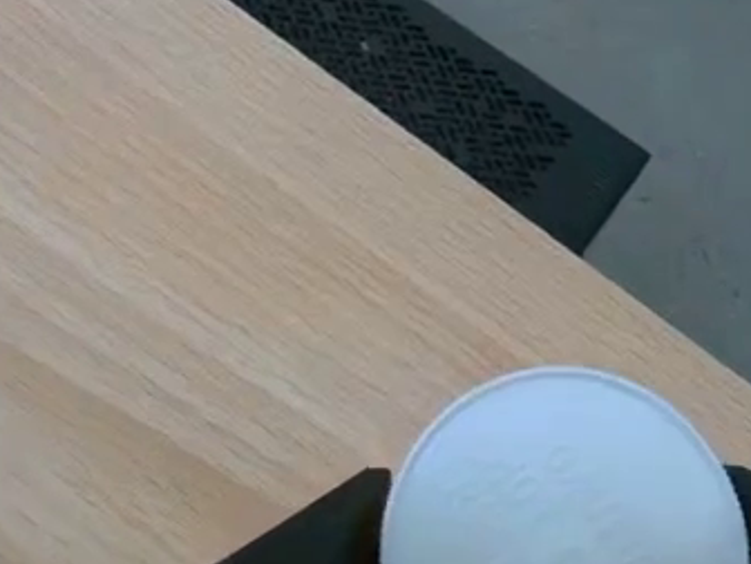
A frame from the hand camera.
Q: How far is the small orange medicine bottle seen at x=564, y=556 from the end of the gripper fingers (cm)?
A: 2.7 centimetres
